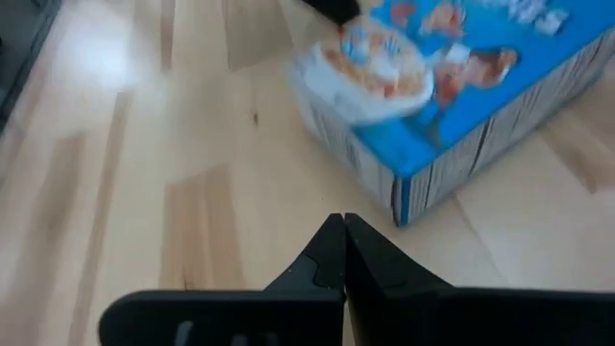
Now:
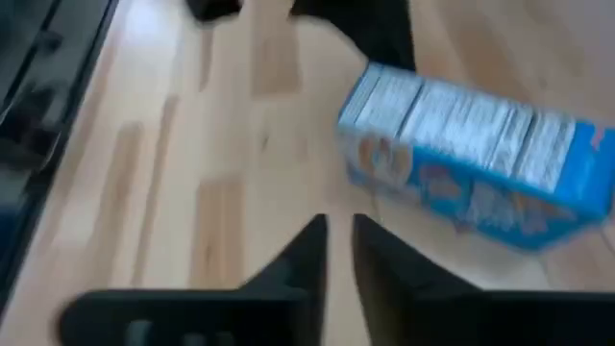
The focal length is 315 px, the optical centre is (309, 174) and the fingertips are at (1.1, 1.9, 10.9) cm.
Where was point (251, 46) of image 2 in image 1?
[224, 17]
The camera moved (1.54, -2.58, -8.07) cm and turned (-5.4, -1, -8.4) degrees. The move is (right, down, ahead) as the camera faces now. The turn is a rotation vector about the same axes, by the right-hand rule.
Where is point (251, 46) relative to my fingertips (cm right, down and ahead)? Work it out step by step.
In image 1: (224, 17)
Lens distortion: small
Without the rotation = (224, 17) rotated by (5.4, 1, 8.4) degrees = (253, -32)
Shift in y = -32 - 46 = -78 px
Pixels from centre = -32 - 174 = -206 px
Depth = (focal length * move down - pixels from centre * move ahead) / shift = (315 * (-2.58) - (-206) * (-8.07)) / (-78) = (-812.7 - 1662.42) / (-78) = -2475.12 / (-78) = 31.7 cm
Right of the camera = (x - centre x) * depth / focal length = (251 - 309) * 31.7 / 315 = -5.8 cm
Down from the camera = (y - centre y) * depth / focal length = (46 - 174) * 31.7 / 315 = -12.9 cm
From the fingertips = (right, down, depth) - fingertips = (-5.8, -12.9, 31.7) - (1.1, 1.9, 10.9) = (-6.9, -14.8, 20.8) cm
Is that point where the fingertips would close? no
